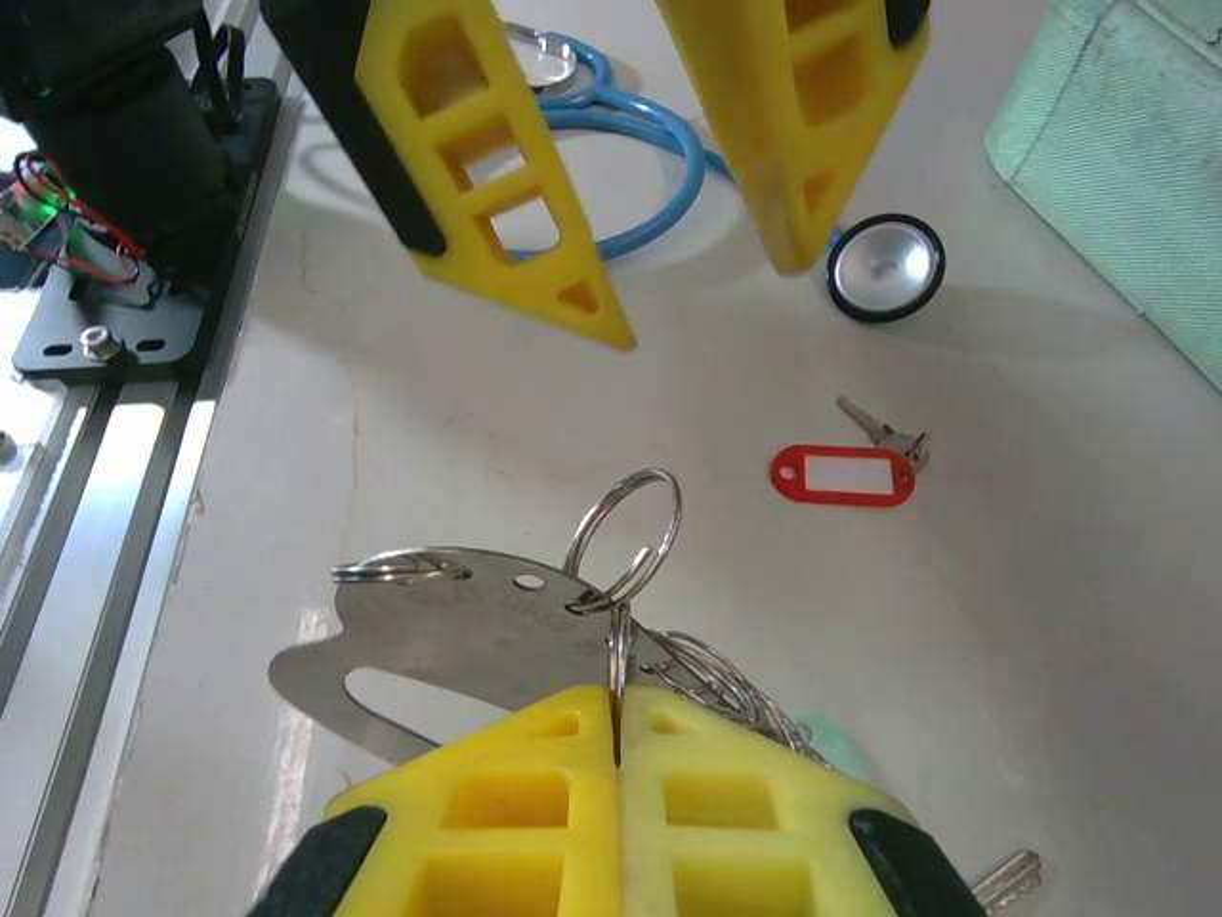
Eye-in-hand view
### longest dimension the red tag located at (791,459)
4.9 cm.

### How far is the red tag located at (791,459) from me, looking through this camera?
26.6 cm.

